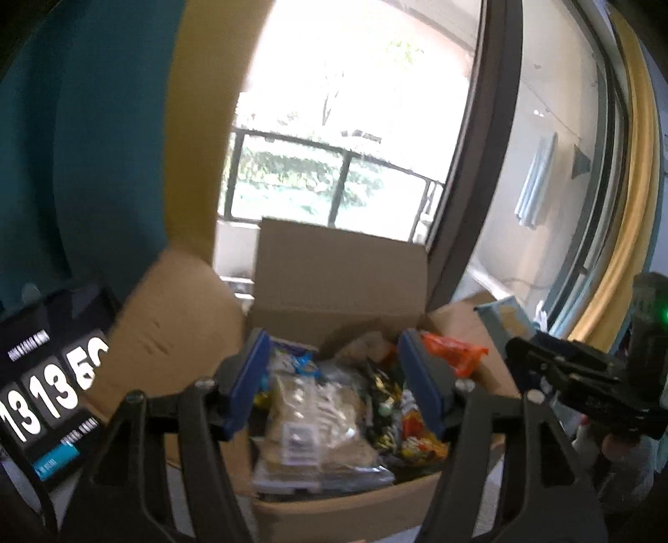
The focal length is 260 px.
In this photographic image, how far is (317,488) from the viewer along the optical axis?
0.453ft

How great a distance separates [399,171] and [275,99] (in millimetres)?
1128

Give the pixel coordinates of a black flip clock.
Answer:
(46, 397)

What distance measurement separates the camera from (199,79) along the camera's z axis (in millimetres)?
129

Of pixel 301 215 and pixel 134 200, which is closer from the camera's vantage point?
pixel 134 200

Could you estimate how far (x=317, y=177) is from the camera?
1.738 m

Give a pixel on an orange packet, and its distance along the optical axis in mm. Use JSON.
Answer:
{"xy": [455, 351], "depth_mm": 285}

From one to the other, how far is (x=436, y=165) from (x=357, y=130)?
2.670 ft

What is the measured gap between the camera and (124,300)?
210 millimetres

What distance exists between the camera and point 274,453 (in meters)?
0.153

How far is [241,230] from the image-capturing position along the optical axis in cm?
163.2

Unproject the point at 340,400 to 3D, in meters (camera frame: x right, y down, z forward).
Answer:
(0.008, 0.123, 0.217)

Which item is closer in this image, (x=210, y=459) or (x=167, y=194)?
(x=210, y=459)

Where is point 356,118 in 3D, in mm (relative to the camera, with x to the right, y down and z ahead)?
(179, -1109, 1670)

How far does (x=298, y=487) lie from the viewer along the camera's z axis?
0.449ft

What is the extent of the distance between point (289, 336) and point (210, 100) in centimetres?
27.5

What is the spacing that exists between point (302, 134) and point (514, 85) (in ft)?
4.956

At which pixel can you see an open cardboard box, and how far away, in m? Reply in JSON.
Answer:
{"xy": [334, 275], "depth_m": 0.348}

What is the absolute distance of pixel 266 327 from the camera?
309mm

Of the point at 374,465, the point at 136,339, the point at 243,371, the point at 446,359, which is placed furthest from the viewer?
the point at 446,359
